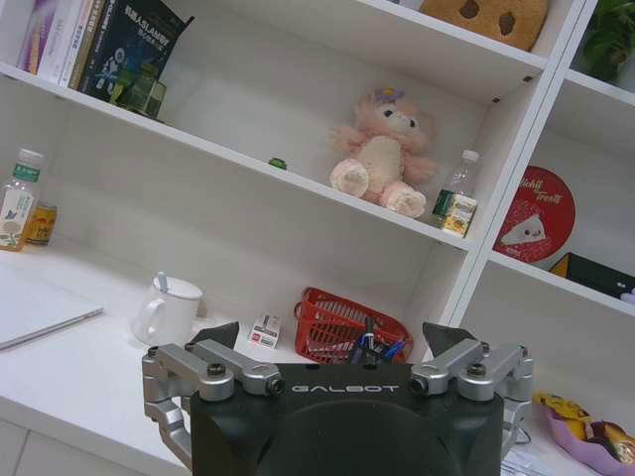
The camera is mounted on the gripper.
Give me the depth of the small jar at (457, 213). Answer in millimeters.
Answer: 749 mm
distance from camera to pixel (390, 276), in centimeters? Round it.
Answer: 96 cm
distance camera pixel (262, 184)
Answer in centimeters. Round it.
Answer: 95 cm
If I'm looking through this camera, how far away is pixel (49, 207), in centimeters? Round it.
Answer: 85 cm
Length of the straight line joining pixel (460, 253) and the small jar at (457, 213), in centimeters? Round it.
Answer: 8 cm
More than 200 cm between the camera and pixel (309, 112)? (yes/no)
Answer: no
